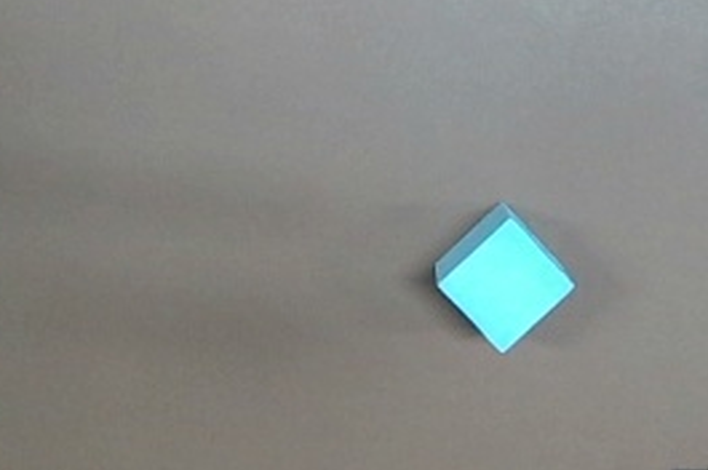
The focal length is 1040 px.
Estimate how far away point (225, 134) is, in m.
0.667
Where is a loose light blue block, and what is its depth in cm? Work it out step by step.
Position in the image: (503, 279)
Edges: (464, 239), (543, 318)
Size in pixels = sqrt((543 - 464)^2 + (318 - 239)^2) = 112 px
Actual size: about 6.7 cm
Distance = focal length * actual size / size in pixels = 1040 * 6.7 / 112 = 62.2 cm
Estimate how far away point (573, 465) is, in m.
0.691
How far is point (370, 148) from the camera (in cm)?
67.0
